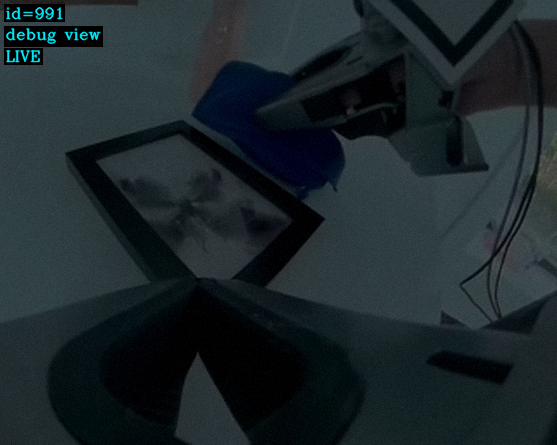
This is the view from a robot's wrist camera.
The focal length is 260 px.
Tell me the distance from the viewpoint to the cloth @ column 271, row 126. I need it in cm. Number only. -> 20.3
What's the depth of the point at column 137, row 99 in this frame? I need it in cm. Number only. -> 23.6
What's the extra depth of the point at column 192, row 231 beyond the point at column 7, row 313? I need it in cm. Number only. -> 6.6
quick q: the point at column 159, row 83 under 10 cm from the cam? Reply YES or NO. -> NO
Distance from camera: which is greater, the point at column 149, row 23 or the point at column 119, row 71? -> point at column 149, row 23
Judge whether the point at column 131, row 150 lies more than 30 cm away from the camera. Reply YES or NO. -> NO
